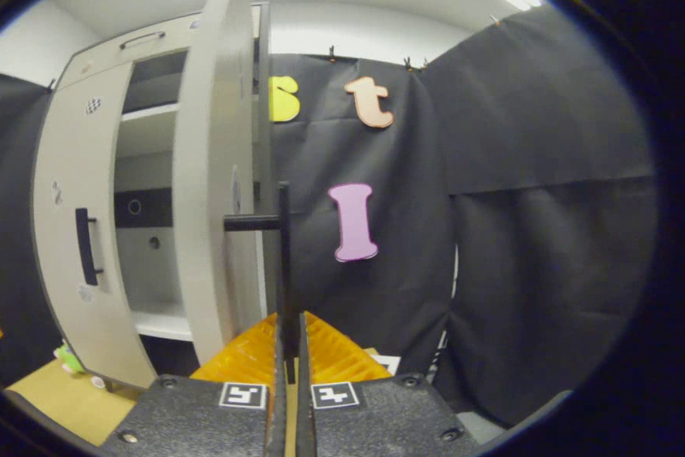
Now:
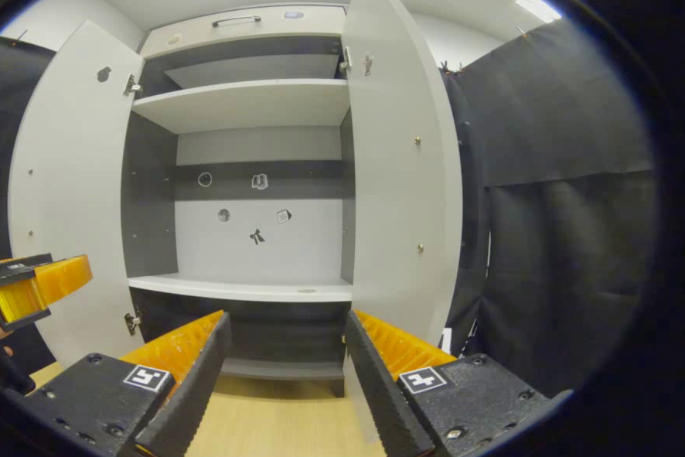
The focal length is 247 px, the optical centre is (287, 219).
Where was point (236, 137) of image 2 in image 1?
[160, 161]
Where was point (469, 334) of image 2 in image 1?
[439, 346]
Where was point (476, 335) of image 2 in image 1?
[447, 347]
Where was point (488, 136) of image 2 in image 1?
[454, 138]
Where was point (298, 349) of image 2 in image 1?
hidden
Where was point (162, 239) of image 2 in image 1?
hidden
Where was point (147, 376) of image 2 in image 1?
on the gripper
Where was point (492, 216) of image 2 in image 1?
[458, 226]
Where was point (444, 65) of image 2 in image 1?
[406, 62]
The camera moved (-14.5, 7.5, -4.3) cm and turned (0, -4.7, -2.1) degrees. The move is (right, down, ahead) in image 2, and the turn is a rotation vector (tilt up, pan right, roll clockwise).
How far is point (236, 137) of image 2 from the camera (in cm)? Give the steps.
In image 1: (160, 161)
Lens distortion: too large to triangulate
Estimated depth: about 66.3 cm
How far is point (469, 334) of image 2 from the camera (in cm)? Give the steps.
In image 1: (439, 346)
Lens distortion: too large to triangulate
Estimated depth: about 94.1 cm
